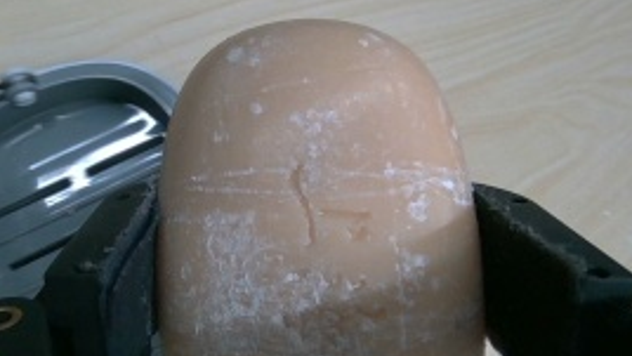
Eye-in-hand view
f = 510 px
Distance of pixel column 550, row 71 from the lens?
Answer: 31.6 centimetres.
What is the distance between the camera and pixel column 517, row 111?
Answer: 29.2 centimetres.
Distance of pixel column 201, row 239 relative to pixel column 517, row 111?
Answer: 25.5 centimetres.
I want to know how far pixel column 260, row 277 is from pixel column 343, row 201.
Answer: 1.7 centimetres.
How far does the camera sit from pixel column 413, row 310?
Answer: 7.6 centimetres.
